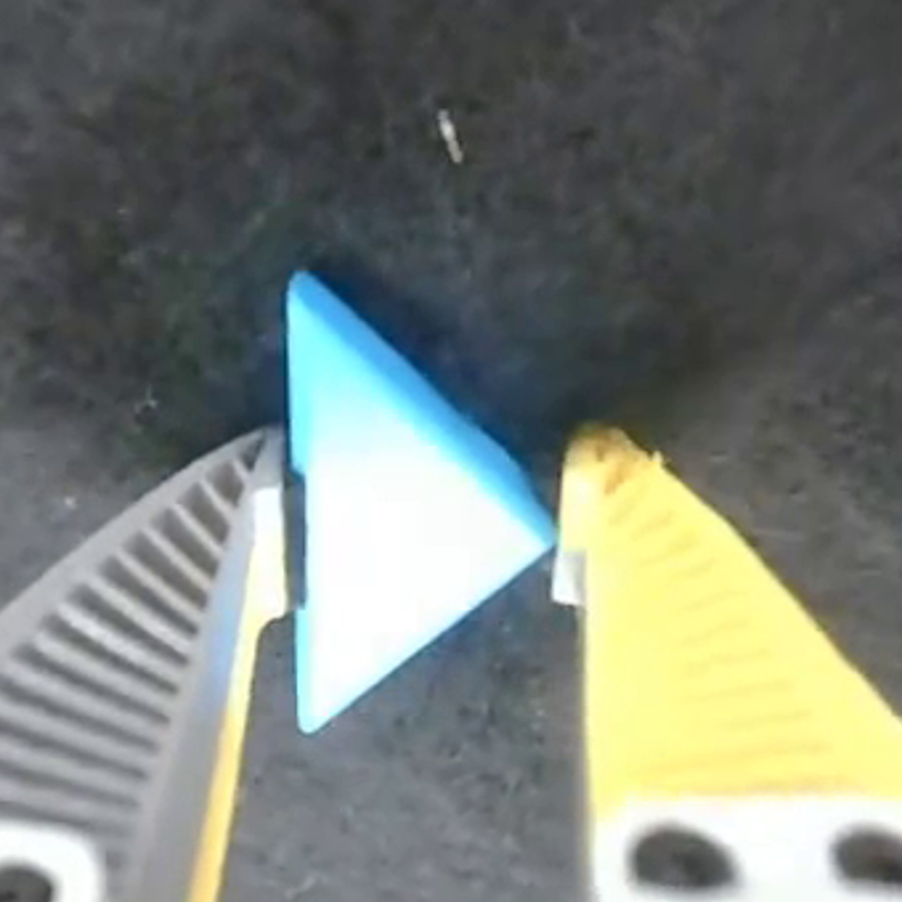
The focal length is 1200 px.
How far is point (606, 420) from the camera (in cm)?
13.3
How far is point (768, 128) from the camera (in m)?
0.12
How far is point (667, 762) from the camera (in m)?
0.08
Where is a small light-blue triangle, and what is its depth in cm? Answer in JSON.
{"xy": [386, 515], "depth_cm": 12.8}
